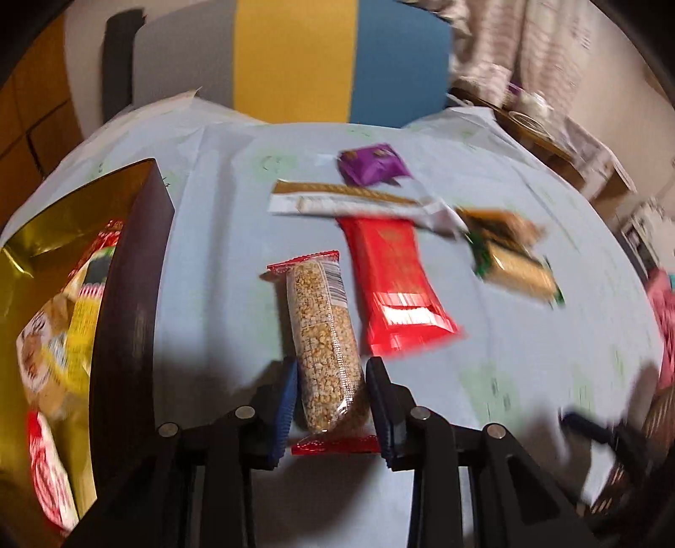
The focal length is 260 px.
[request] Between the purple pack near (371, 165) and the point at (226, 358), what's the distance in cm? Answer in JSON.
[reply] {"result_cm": 20.2}
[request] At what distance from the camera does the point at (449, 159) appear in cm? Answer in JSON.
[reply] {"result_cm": 30.6}
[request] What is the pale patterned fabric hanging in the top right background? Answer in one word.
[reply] Curtain
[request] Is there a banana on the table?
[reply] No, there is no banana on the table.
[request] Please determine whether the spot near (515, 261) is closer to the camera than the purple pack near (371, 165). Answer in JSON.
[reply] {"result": true}
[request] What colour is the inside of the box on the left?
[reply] The inside of the box is gold.
